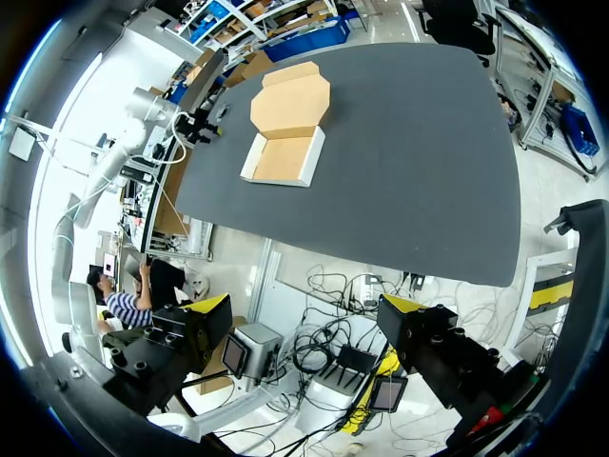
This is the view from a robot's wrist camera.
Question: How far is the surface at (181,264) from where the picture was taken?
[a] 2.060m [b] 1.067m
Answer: [a]

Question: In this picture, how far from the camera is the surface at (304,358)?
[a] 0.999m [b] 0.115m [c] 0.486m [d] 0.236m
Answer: [a]

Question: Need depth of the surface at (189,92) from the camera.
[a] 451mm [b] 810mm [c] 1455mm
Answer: [c]

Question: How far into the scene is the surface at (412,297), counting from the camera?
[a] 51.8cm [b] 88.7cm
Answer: [b]

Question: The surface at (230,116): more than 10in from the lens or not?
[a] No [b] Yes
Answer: [b]

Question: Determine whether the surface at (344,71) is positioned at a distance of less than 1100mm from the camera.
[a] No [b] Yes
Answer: [b]

